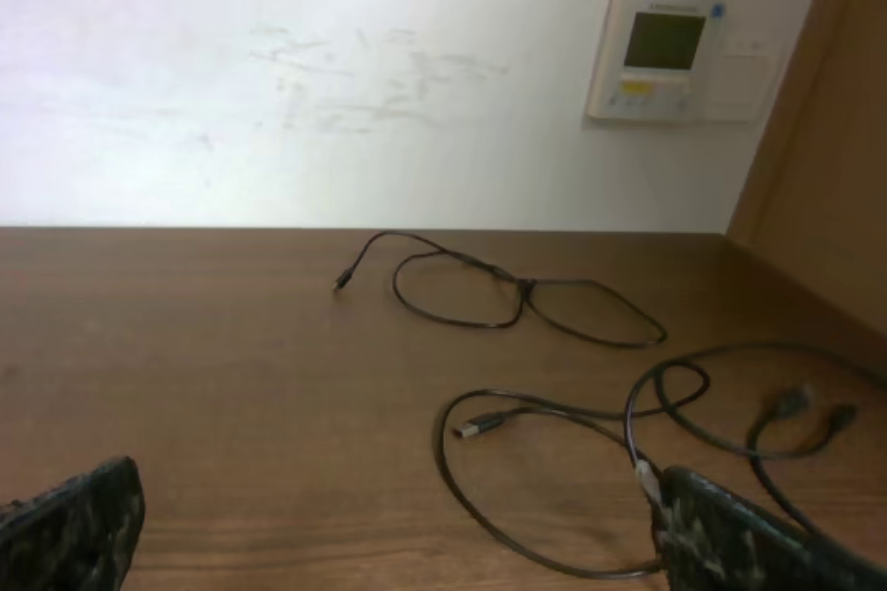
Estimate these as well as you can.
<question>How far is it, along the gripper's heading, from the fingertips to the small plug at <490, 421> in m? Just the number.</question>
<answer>0.215</answer>
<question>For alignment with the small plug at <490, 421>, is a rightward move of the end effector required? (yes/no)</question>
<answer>yes</answer>
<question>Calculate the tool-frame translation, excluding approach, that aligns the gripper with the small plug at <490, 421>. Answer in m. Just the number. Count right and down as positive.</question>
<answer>0.057, 0.152</answer>
